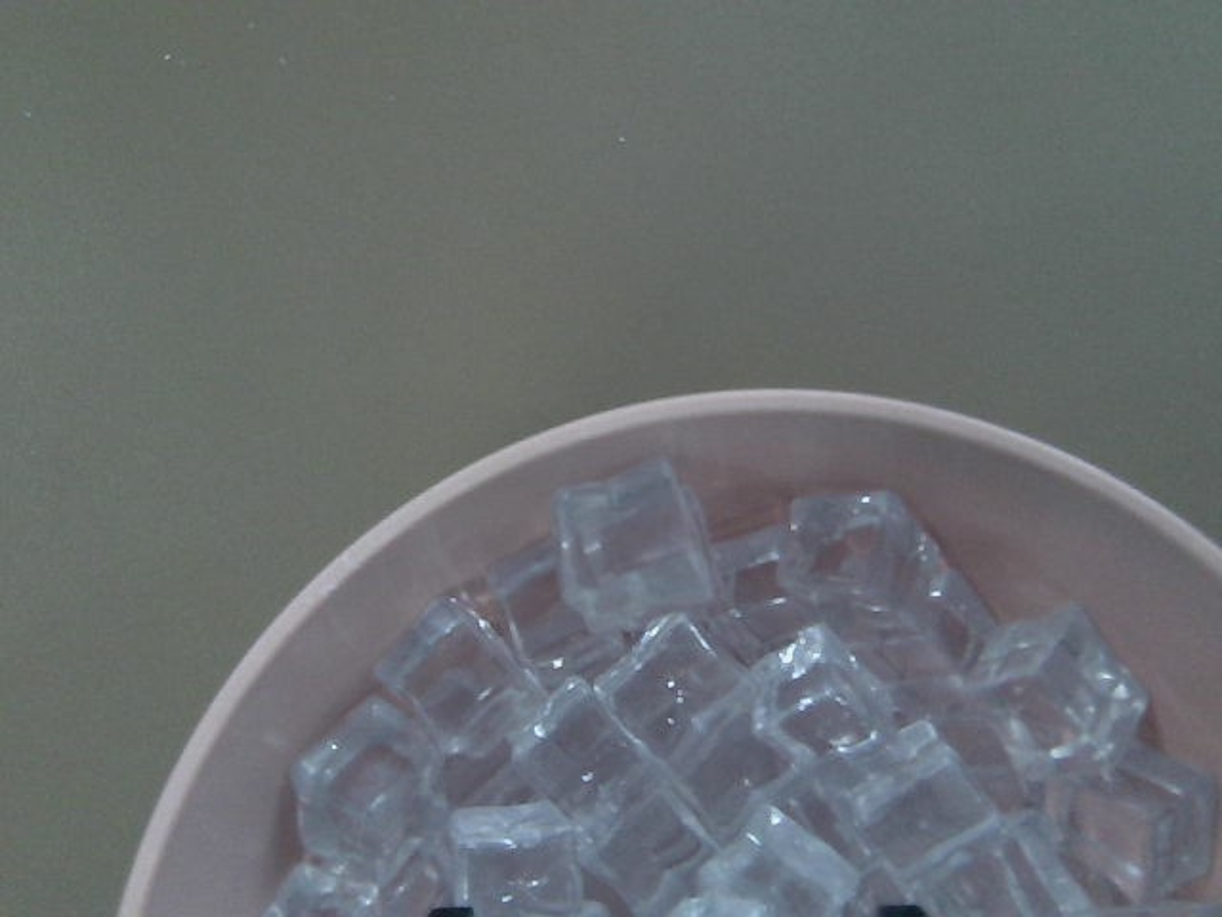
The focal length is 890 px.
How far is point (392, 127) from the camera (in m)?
0.25
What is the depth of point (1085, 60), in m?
0.24
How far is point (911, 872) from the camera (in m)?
0.16
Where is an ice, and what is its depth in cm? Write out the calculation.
Position in the image: (631, 530)
Opposite edges: (560, 572), (704, 526)
Span in pixels = √((704 − 560)² + (572 − 526)²) = 151 px
Actual span ≈ 2.7 cm
Distance from the camera = focal length × actual span ÷ span in pixels = 890 × 2.7 ÷ 151 = 15.9 cm
